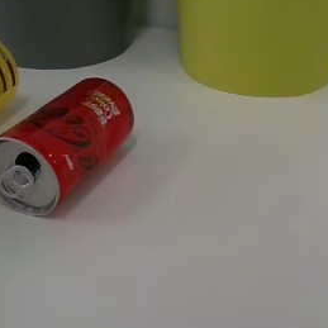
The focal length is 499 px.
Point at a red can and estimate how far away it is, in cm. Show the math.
Position in the image: (60, 142)
Endpoints: (36, 112), (88, 177)
Span in the image = √((88 − 36)² + (177 − 112)²) = 83 px
Real span ≈ 5.1 cm
Distance = focal length × real span / span in the image = 499 × 5.1 / 83 = 30.7 cm
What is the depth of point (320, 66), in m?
0.466
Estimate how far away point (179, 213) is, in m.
0.317
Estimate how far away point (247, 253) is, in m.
0.288
